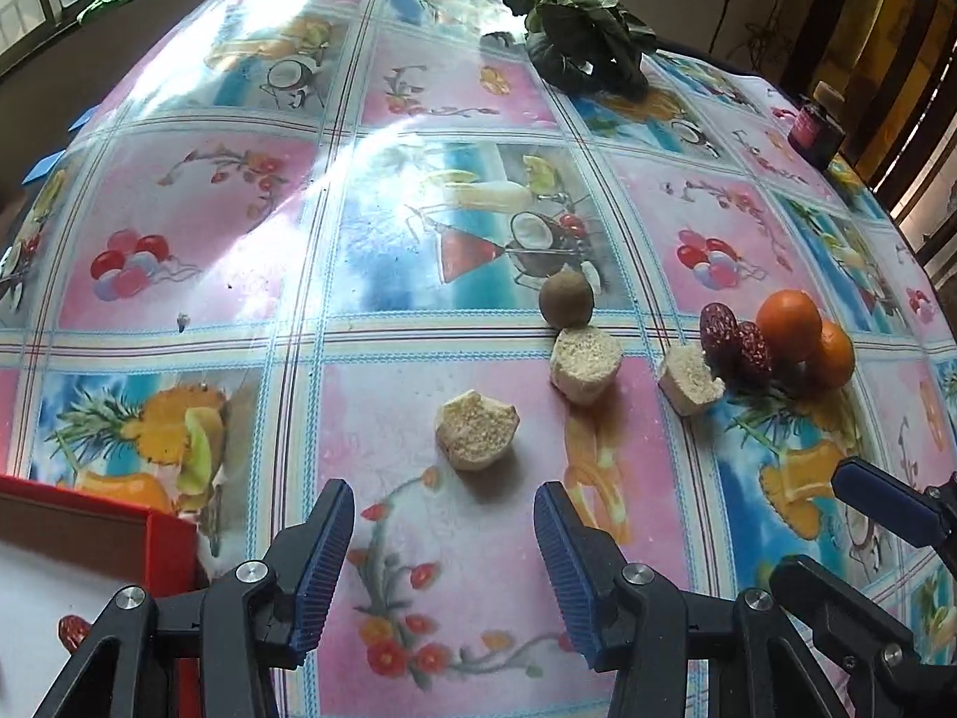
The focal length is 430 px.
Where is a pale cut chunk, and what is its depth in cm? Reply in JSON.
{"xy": [477, 428], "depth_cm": 13.2}
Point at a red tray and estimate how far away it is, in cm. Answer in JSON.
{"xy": [169, 548], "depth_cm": 10.5}
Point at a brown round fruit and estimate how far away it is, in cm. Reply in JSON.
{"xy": [565, 297], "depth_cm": 14.8}
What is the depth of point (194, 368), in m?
0.15
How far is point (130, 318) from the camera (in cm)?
16.2
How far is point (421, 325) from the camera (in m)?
0.16
